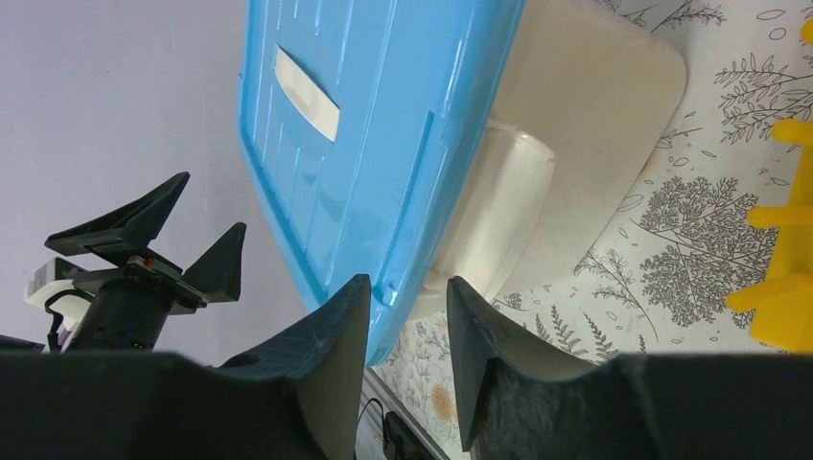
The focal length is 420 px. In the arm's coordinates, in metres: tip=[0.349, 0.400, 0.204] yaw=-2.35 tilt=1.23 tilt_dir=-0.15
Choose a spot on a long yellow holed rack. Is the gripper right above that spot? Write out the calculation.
Long yellow holed rack: at (780, 297)
Where the gripper would land: (686, 261)
Error right in the image ~ 0.059 m
Error up in the image ~ -0.010 m
Image right, in the arm's axes = (cos(yaw), sin(yaw)) = (cos(-2.35), sin(-2.35)) = (-0.703, -0.711)
Image up, in the arm's axes = (-sin(yaw), cos(yaw)) = (0.711, -0.703)
Move = error right * image right + error up * image up = 0.059 * (-0.703, -0.711) + (-0.010) * (0.711, -0.703) = (-0.049, -0.035) m
New position = tip + move = (0.349, 0.400) + (-0.049, -0.035) = (0.300, 0.365) m
Length of the move = sqrt((-0.049)**2 + (-0.035)**2) = 0.060 m
Lined up (within 0.02 m)? 0.060 >= 0.02, so no
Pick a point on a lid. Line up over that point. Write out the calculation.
Lid: at (371, 76)
Where the gripper would land: (686, 261)
Error right in the image ~ -0.042 m
Error up in the image ~ 0.089 m
Image right, in the arm's axes = (cos(yaw), sin(yaw)) = (cos(-2.35), sin(-2.35)) = (-0.703, -0.711)
Image up, in the arm's axes = (-sin(yaw), cos(yaw)) = (0.711, -0.703)
Move = error right * image right + error up * image up = -0.042 * (-0.703, -0.711) + 0.089 * (0.711, -0.703) = (0.093, -0.033) m
New position = tip + move = (0.349, 0.400) + (0.093, -0.033) = (0.442, 0.367) m
Length of the move = sqrt(0.093**2 + (-0.033)**2) = 0.099 m
Lined up to begin with (within 0.02 m)? 0.099 >= 0.02, so no
